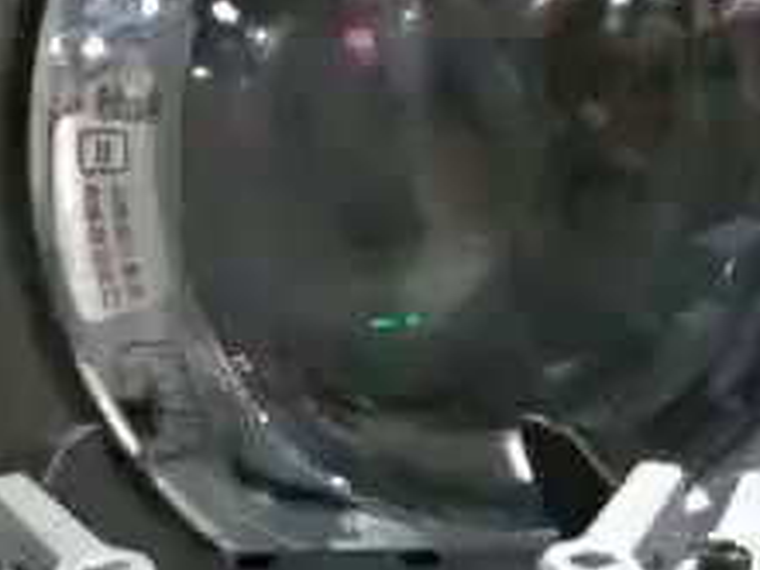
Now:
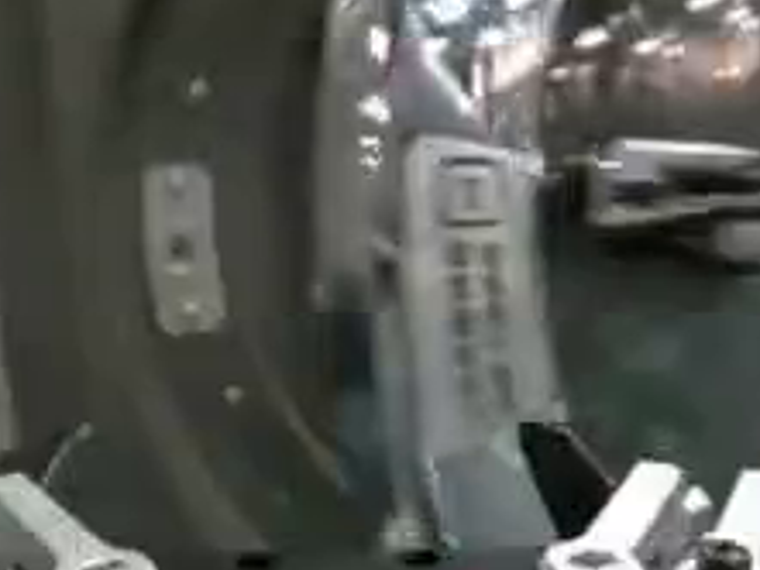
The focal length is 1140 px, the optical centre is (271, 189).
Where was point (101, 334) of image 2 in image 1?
[6, 287]
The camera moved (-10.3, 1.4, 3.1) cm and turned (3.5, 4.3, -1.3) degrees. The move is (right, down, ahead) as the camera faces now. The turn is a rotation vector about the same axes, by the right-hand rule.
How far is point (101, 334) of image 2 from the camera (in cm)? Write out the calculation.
In image 1: (6, 287)
Lens distortion: small
With the camera's turn undone = (6, 287) rotated by (-3.5, -4.3, 1.3) degrees = (-91, 353)
Parallax in x = -91 - 101 = -192 px
Pixels from centre = -91 - 271 = -362 px
Depth = (focal length · move right - pixels from centre · move ahead) / parallax = (1140 · (-10.3) - (-362) · 3.1) / (-192) = (-11742 - (-1122.2)) / (-192) = -10619.8 / (-192) = 55.3 cm
